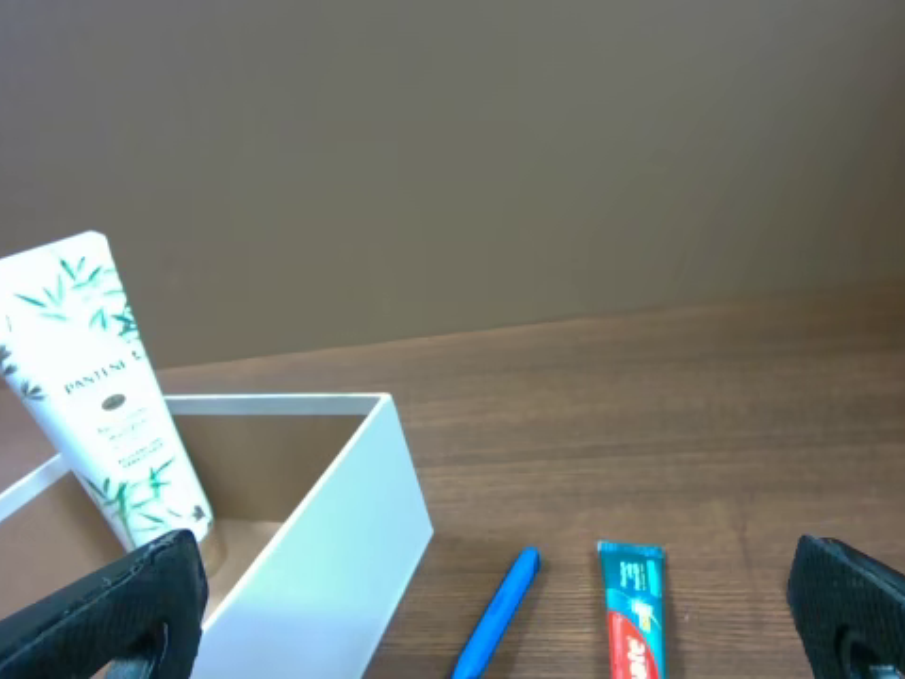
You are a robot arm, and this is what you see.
Operator: Where do I need to move, side to side and up and down, to be pointing at the toothpaste tube located at (634, 563)? In millimeters, please. A rough figure will do.
Robot: Right by 62 millimetres, down by 167 millimetres.
Operator: Is the toothpaste tube located at (634, 563) still farther away than 100 millimetres along the line the tool tip is pointing? (yes/no)
Robot: Yes.
Operator: Tell me the sideways offset of the soft white shampoo tube located at (38, 304) relative to the end effector. In millimeters, please. A rough figure will do.
Robot: Left by 233 millimetres.
Operator: how much further does the gripper need to advance to be level with the soft white shampoo tube located at (38, 304)
In millimeters, please. A rough figure will do.
Robot: 202 millimetres.
